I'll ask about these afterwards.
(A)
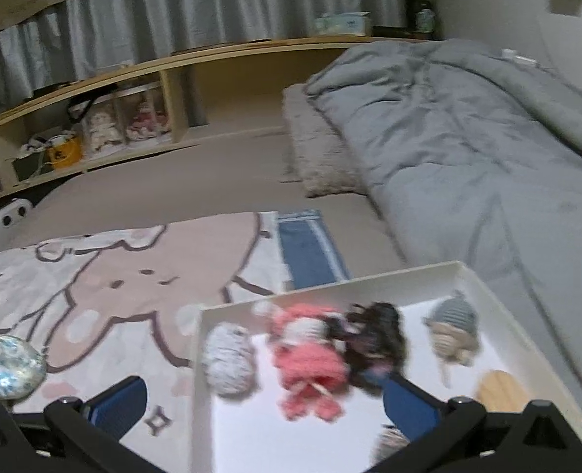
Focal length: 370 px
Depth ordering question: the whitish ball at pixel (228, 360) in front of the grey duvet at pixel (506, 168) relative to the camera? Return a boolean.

true

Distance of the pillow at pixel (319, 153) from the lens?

79.8 cm

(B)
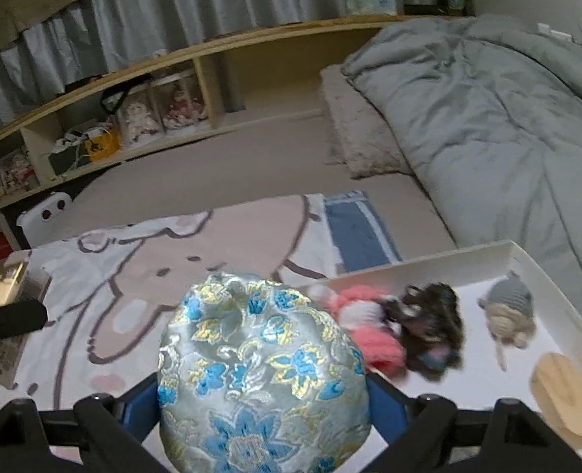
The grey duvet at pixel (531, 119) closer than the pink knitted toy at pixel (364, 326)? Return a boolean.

false

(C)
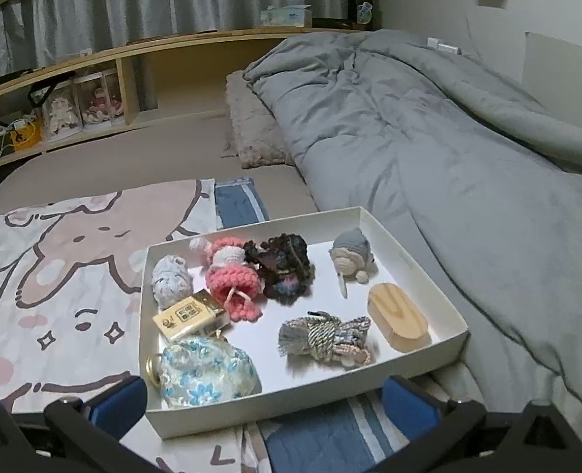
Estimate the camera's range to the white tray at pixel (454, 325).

34.0 cm

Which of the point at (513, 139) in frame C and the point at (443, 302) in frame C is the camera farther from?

the point at (513, 139) in frame C

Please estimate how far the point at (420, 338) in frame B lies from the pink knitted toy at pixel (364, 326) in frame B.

5.4 cm

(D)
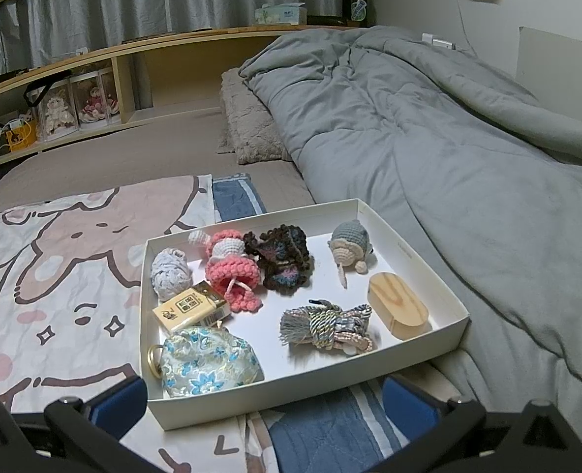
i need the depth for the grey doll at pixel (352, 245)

45.4 cm

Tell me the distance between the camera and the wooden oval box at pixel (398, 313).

36.9 cm

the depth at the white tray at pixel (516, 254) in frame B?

36.7 cm

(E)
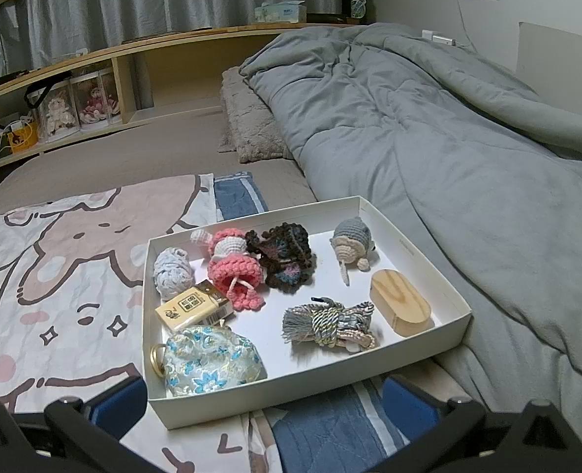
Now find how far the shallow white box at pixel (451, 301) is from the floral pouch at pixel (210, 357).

25.2 cm

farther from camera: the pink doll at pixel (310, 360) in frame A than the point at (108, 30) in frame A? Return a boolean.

false

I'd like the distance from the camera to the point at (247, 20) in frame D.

133.1 cm

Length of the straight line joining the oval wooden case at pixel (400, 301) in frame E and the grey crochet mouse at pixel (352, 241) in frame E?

10.6 cm

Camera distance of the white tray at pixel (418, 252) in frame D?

43.5 cm

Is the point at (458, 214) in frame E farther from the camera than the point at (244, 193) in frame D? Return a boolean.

false

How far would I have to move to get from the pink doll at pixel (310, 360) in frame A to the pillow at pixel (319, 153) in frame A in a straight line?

56.9 cm

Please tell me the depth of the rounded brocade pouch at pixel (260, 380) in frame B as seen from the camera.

10.8 cm

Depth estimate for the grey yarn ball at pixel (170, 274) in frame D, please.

42.2 cm

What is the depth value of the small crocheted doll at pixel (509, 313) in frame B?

30.0 cm

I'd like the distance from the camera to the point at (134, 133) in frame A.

115.9 cm

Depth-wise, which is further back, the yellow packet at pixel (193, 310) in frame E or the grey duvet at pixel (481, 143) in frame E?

the grey duvet

